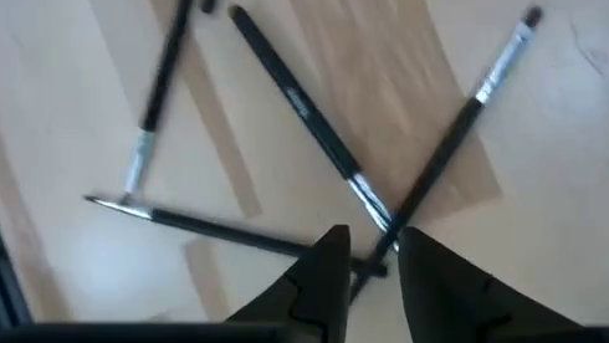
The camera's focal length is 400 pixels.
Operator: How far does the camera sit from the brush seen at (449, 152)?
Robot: Around 14.0 cm
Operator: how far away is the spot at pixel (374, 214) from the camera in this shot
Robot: Around 15.3 cm
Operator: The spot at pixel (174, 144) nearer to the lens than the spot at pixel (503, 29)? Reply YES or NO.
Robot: NO
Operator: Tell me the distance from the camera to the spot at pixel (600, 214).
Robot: Around 12.8 cm
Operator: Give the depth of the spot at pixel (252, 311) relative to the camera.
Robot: Around 6.3 cm
